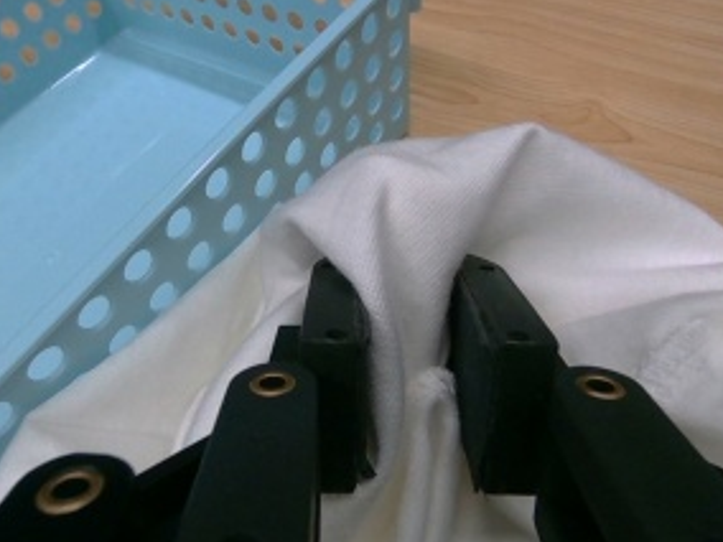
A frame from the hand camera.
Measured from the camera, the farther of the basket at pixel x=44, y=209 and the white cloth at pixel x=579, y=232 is the basket.
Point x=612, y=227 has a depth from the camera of 0.13 m.
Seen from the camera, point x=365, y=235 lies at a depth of 0.09 m.
